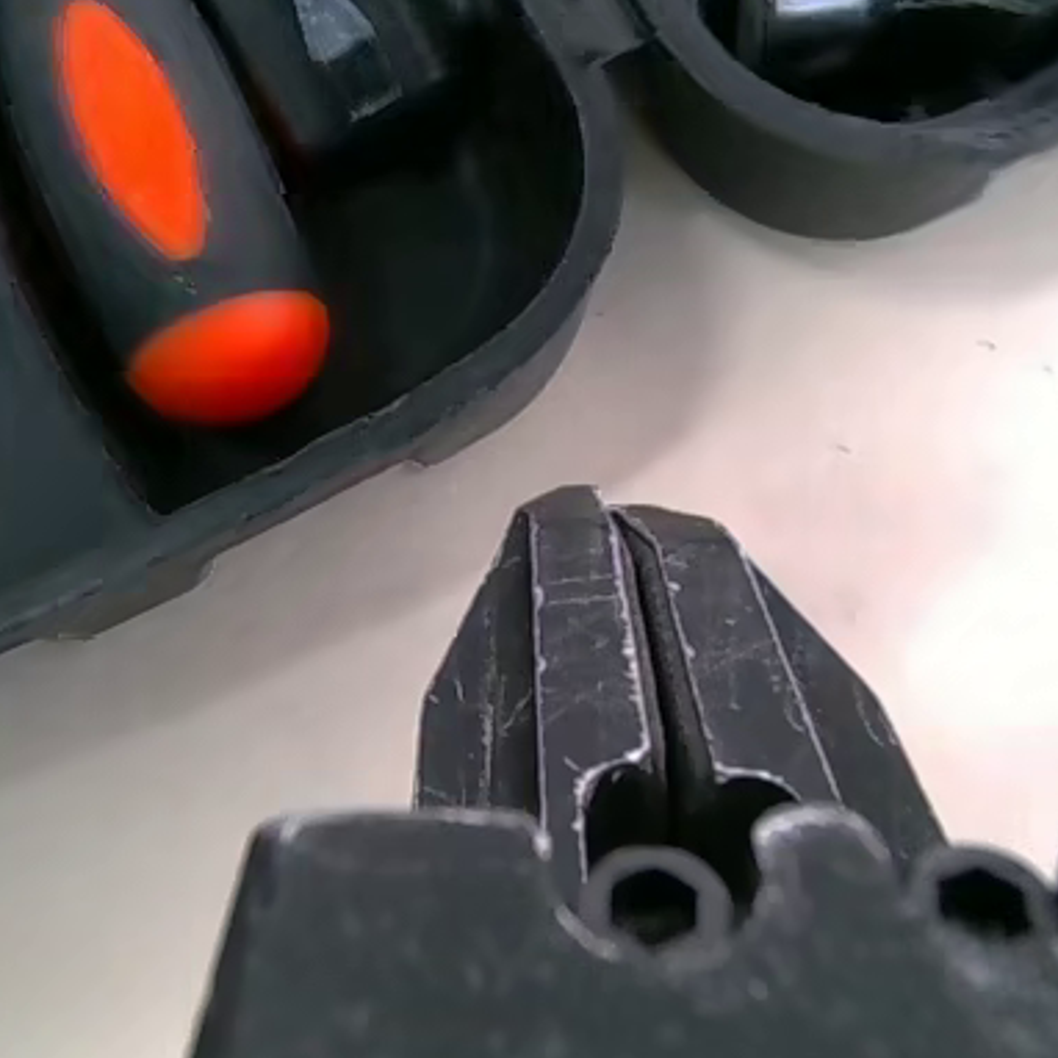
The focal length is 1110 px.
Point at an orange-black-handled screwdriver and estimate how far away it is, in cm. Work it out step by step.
Location: (137, 131)
Edges: (27, 159), (228, 73)
Apparent span = √((228 − 27)² + (159 − 73)²) = 219 px
Actual span ≈ 2.4 cm
Distance = focal length × actual span / apparent span = 1110 × 2.4 / 219 = 12.2 cm
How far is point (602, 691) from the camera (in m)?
0.07
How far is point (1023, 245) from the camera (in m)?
0.15
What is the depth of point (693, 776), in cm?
6.5
